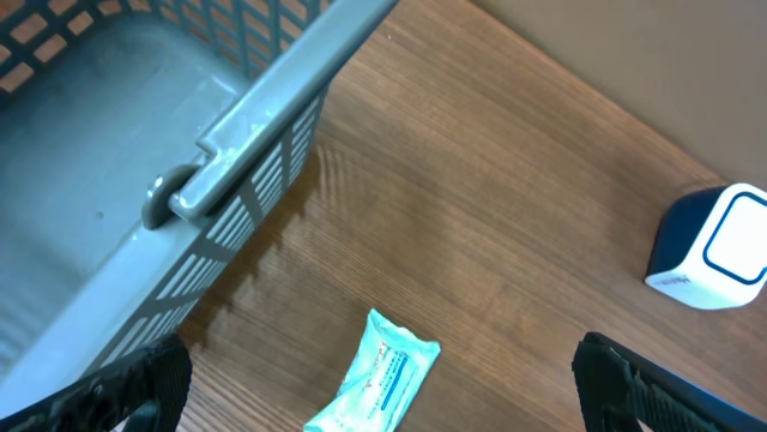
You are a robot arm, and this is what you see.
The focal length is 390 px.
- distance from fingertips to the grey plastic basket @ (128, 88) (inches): 15
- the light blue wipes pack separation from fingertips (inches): 11
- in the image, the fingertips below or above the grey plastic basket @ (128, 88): below
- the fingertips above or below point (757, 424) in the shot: above
